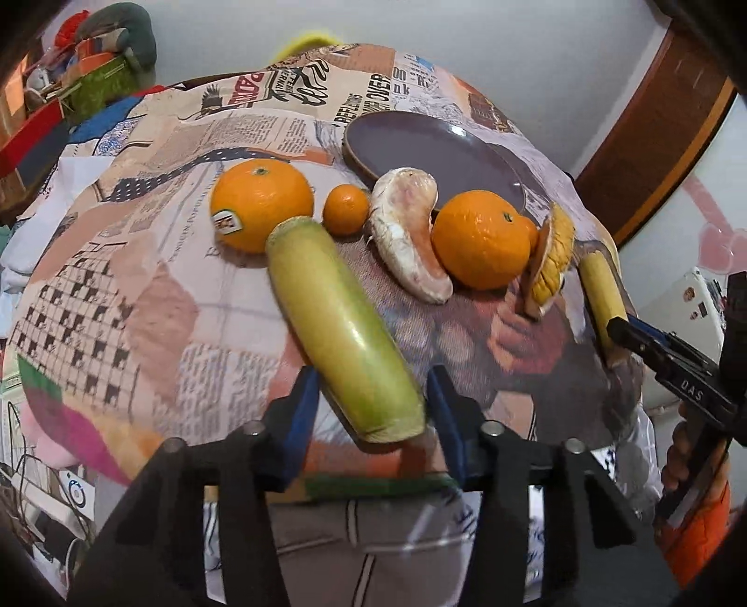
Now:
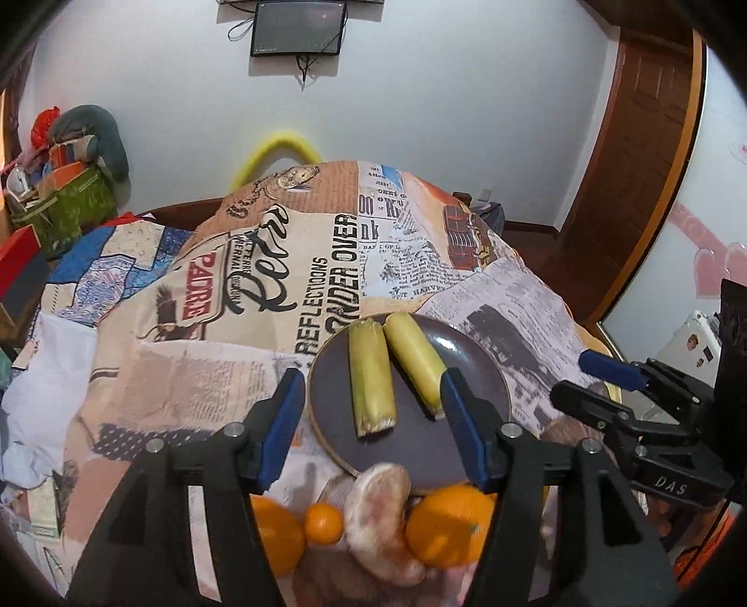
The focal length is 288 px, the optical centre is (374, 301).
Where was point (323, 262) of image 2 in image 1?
[359, 97]
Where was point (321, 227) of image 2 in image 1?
[358, 79]
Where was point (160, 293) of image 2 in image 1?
[208, 91]
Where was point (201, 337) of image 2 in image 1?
[248, 106]
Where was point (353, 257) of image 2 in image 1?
[385, 99]
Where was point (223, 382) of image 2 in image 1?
[265, 126]
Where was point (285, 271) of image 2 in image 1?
[324, 95]
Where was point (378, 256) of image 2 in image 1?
[408, 102]
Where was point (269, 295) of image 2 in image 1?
[310, 100]
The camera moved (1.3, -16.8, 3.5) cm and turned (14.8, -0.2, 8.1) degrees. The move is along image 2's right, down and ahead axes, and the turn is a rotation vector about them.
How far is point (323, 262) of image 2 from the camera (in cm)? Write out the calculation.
Match in image 1: (359, 97)
Lens distortion: too large to triangulate
Estimated depth ≈ 44.4 cm
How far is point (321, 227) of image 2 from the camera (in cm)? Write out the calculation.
Match in image 1: (358, 79)
Lens distortion: too large to triangulate
Estimated depth ≈ 50.1 cm
